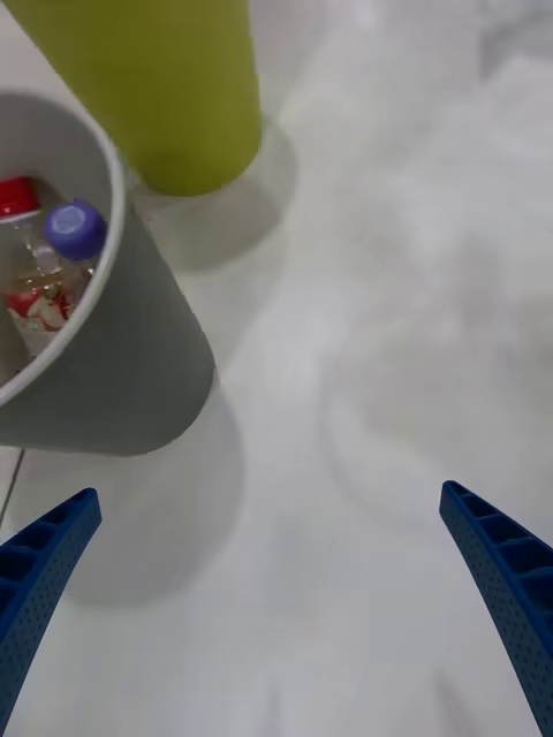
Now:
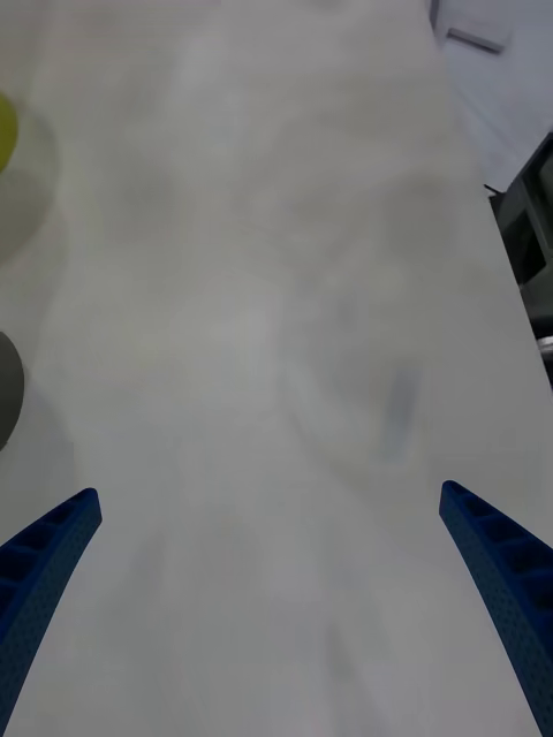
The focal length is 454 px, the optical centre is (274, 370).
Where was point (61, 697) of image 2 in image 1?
[176, 697]
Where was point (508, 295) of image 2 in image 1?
out of view
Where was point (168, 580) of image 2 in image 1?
[310, 625]
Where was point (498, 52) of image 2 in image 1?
out of view
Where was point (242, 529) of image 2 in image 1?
[397, 602]
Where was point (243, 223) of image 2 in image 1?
[466, 304]
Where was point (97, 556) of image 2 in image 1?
[244, 576]
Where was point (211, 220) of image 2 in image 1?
[434, 290]
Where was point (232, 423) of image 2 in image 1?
[411, 494]
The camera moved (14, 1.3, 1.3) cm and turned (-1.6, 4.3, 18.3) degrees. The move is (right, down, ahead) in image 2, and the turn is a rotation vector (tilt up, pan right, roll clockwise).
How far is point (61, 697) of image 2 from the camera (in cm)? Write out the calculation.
Same point in image 1: (176, 697)
Lens distortion: small
Corrected for the turn = (176, 697) rotated by (1.6, -4.3, -18.3) degrees = (248, 701)
Parallax in x = 248 - 61 = 187 px
Pixels from centre = 248 - 274 = -26 px
Depth = (focal length * move right - pixels from centre * move ahead) / parallax = (454 * 14 - (-26) * 1.3) / 187 = (6356 - (-33.8)) / 187 = 6389.8 / 187 = 34.2 cm
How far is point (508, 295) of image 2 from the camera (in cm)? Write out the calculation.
Same point in image 1: out of view, so can't triangulate
Depth ~ 34.2 cm
